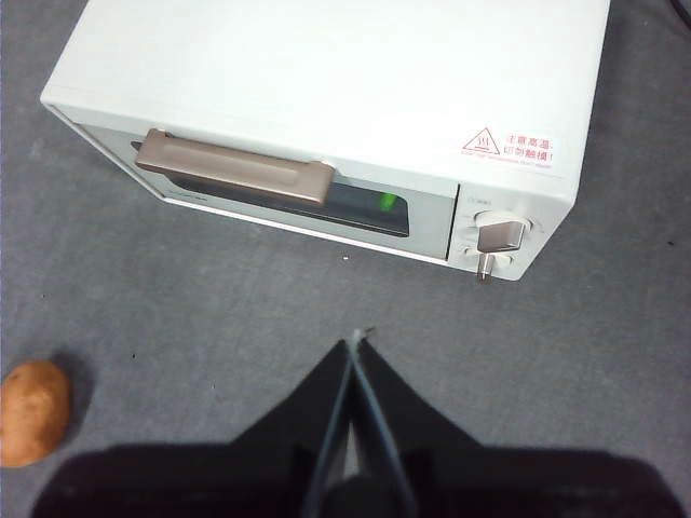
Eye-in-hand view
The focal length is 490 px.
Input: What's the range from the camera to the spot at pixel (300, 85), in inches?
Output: I'd estimate 12.0 in.
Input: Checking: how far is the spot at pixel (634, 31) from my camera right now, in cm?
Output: Around 51.8 cm.
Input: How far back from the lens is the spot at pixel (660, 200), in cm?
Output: That's 46.2 cm.
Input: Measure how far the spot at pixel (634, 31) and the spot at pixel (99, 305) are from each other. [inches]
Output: Just about 24.6 in.
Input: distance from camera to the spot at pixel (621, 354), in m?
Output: Looks like 0.427 m.
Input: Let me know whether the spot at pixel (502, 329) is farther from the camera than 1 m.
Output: no
